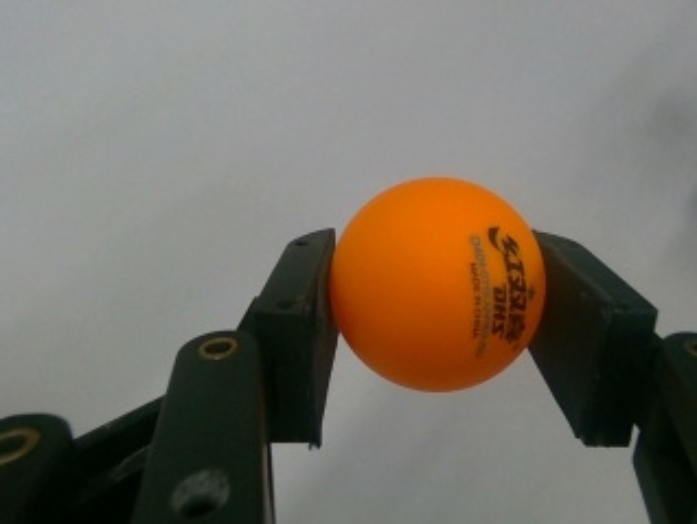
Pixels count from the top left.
1. gripper aperture needed for the orange ball at pixel (437,275), in cm?
4.1
